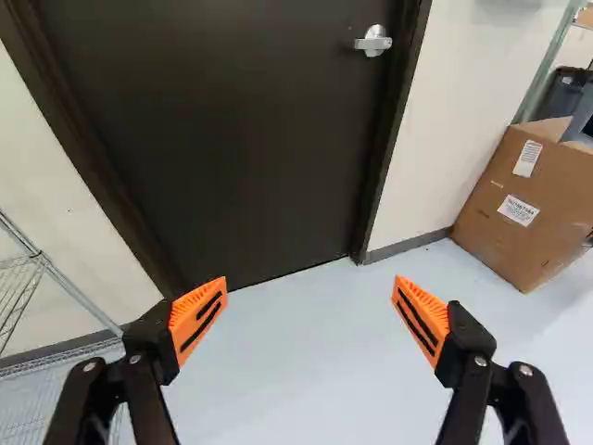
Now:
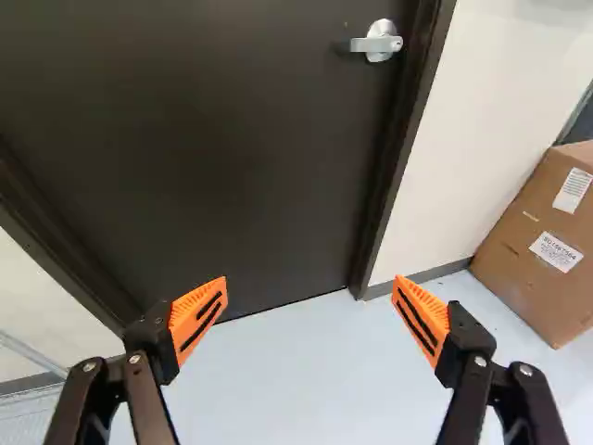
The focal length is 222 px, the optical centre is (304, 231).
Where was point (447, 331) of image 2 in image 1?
on the gripper
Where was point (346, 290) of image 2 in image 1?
[347, 258]
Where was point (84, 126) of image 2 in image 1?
[152, 107]
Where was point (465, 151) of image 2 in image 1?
[441, 129]
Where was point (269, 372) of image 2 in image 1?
[289, 323]
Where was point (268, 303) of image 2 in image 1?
[282, 271]
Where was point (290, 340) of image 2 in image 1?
[304, 298]
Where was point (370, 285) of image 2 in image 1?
[368, 250]
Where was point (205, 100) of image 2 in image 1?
[244, 88]
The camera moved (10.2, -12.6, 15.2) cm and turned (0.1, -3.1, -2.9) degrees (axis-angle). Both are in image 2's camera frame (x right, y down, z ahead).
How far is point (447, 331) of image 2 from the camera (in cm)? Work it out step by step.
In image 1: it moves with the camera, so can't triangulate
Depth ≈ 11.7 cm
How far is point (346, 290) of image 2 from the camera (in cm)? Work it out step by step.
In image 1: (347, 258)
Lens distortion: small
With the camera's turn undone = (347, 258) rotated by (-0.1, 3.1, 2.9) degrees = (358, 261)
Disparity in y = 261 - 290 = -29 px
Pixels from centre = 261 - 231 = 30 px
Depth = (focal length * move down - pixels from centre * move ahead) / disparity = (222 * (-12.6) - 30 * 15.2) / (-29) = (-2797.2 - 456) / (-29) = -3253.2 / (-29) = 112.2 cm
